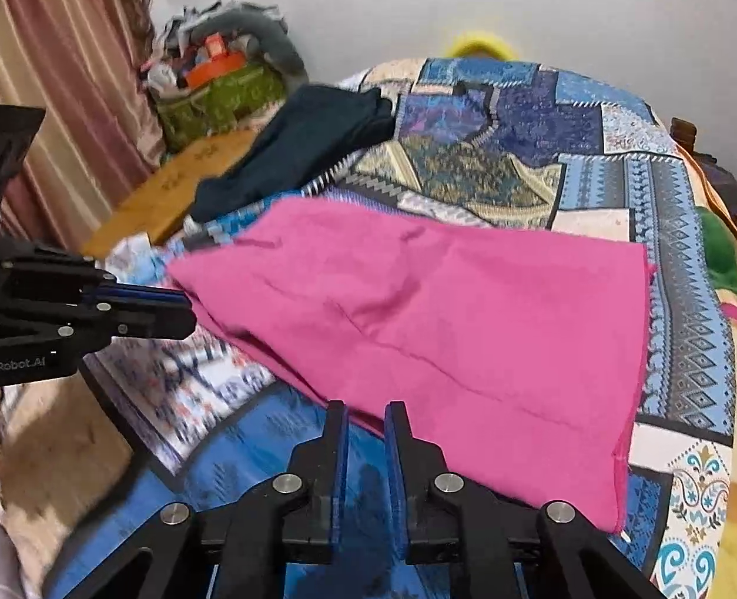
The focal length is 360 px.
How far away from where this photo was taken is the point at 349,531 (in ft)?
0.399

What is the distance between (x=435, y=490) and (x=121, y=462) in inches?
6.09

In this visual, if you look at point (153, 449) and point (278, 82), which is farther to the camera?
point (278, 82)

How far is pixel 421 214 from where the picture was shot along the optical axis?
370mm

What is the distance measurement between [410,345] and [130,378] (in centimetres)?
16.2

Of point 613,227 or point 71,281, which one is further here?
point 613,227

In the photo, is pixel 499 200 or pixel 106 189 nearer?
pixel 499 200

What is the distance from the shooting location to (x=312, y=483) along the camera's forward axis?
7.8cm

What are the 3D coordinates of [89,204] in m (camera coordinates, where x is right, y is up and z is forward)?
(-1.314, 0.478, 1.307)

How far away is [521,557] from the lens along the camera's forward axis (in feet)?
0.193

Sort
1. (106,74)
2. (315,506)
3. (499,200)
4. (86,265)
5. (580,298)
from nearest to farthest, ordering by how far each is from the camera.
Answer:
(315,506)
(86,265)
(580,298)
(499,200)
(106,74)

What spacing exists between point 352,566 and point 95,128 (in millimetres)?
1986

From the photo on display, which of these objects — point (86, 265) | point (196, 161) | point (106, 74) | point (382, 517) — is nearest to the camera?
point (382, 517)

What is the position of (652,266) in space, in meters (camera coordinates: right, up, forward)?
(0.262, 0.036, 0.260)

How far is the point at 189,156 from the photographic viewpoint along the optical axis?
2.967 ft

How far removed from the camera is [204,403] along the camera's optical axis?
0.518ft

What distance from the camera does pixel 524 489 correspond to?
134mm

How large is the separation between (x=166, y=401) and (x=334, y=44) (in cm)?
177.3

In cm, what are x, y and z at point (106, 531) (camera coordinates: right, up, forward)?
(-12.5, -10.7, 11.2)

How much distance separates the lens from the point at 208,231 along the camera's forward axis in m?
0.347

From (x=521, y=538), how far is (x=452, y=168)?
1.366ft

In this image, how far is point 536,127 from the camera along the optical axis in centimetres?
51.5

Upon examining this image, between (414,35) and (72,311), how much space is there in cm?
162.5
